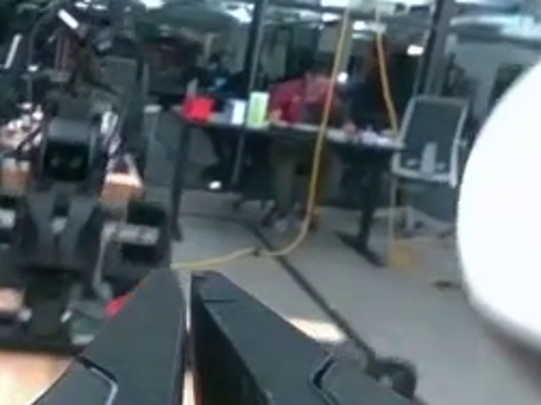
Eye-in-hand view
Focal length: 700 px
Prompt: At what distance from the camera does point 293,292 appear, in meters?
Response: 3.877 meters

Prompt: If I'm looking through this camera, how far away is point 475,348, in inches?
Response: 140.9 inches

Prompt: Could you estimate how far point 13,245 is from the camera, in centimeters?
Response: 55.8 centimeters

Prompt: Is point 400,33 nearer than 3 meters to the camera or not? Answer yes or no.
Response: no

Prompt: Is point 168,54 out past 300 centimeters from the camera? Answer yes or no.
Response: yes

